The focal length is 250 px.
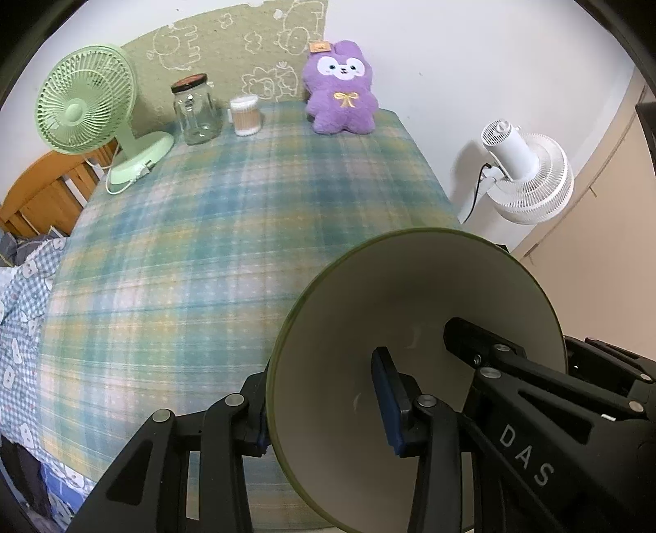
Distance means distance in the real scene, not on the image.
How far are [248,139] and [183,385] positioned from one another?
42.6 cm

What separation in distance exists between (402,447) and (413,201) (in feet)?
1.13

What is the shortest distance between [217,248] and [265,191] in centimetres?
11.1

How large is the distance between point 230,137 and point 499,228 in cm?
119.5

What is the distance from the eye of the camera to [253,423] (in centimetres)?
6.8

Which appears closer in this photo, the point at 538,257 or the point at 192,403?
the point at 192,403

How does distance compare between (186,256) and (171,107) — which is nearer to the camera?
(186,256)

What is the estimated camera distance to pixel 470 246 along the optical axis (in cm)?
9.7

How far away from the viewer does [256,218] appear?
31.2 cm

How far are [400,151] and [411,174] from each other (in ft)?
0.23

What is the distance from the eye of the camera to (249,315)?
25.3cm

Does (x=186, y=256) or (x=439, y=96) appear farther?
(x=439, y=96)

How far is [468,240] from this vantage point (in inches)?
3.75

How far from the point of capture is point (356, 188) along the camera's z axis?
0.35m

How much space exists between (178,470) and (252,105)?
501 mm

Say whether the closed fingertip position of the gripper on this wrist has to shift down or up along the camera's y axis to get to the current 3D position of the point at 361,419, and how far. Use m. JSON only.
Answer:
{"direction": "down", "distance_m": 0.033}

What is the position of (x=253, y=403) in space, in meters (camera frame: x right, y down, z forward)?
(-0.026, 0.040, 0.077)

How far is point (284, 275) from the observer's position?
0.905ft

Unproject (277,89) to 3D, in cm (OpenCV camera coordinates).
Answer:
(-12.1, -44.5, 43.5)

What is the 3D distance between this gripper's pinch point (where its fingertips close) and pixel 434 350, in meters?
0.06

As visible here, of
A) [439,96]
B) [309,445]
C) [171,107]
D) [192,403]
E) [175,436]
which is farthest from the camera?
[439,96]

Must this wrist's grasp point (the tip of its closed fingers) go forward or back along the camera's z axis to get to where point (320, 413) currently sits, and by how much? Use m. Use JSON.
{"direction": "back", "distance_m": 0.033}

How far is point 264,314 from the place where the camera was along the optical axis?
25.4 cm

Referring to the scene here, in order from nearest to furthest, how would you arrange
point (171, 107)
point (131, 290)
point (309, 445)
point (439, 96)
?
point (309, 445)
point (131, 290)
point (171, 107)
point (439, 96)

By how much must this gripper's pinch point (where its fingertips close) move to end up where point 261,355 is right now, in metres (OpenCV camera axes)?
(-0.067, 0.033, 0.104)

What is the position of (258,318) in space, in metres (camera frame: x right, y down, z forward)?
(-0.075, 0.034, 0.252)

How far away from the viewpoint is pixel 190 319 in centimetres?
24.5
